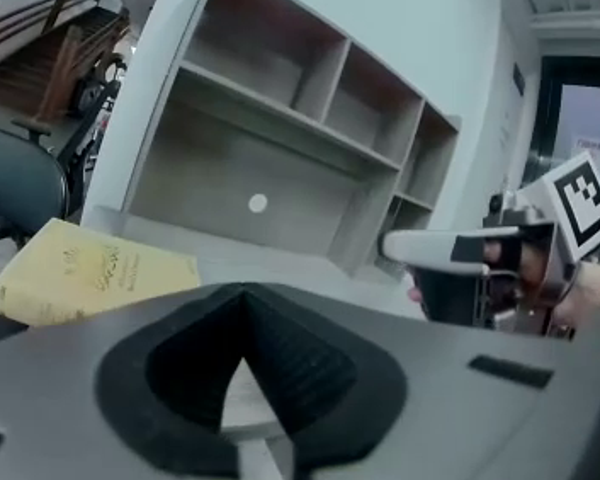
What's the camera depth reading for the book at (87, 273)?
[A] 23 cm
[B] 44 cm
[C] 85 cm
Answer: A
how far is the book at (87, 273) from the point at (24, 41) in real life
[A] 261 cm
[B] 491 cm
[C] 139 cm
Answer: B
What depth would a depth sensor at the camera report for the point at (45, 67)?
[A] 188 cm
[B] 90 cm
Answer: A
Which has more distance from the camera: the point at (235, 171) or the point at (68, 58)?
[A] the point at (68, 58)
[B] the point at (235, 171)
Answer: A
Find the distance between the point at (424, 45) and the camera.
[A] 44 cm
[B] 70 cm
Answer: B
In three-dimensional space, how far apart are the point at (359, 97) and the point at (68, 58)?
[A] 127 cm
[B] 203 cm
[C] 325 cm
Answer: C
